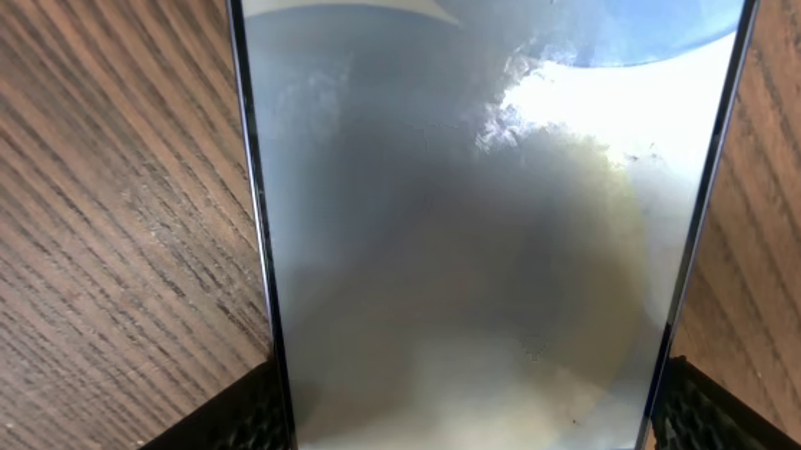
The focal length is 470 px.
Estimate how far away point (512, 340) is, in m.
0.09
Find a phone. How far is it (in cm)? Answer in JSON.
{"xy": [489, 103], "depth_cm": 7.6}
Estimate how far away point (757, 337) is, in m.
0.10
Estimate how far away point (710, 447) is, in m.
0.07
